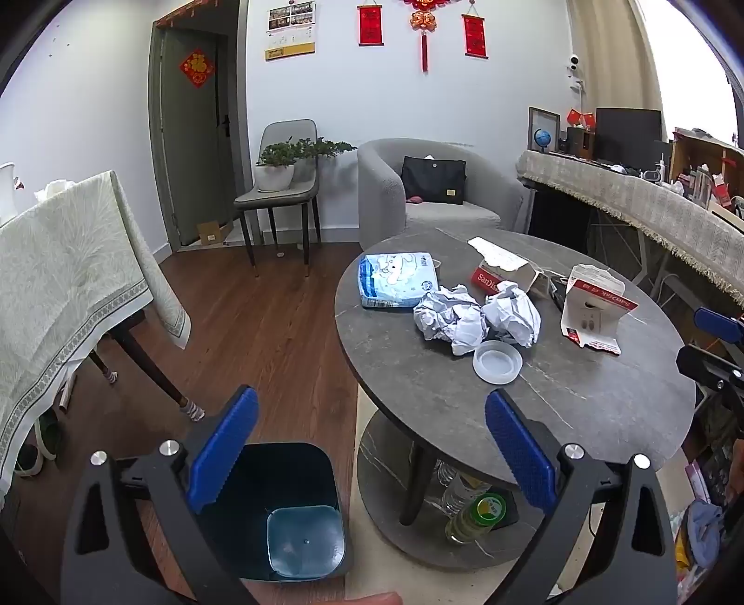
**Question:** A curtain is raised over the photo from its bottom edge. Which of the potted plant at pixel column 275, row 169 or the blue tissue pack gets covered first?
**Answer:** the blue tissue pack

**Question:** With equal real widths, which would appear narrower in the image: the potted plant or the blue tissue pack?
**Answer:** the potted plant

**Question:** If the potted plant were stacked directly on top of the blue tissue pack, which way would the potted plant have to shift sideways in the image: left or right?
**Answer:** right

**Question:** If the image were mirrored left-to-right, which side would the blue tissue pack be on relative to the potted plant, right or left?
**Answer:** left

**Question:** Reading the image line by line, starting at the top like a page of text, which of the blue tissue pack or the potted plant comes later?
**Answer:** the blue tissue pack

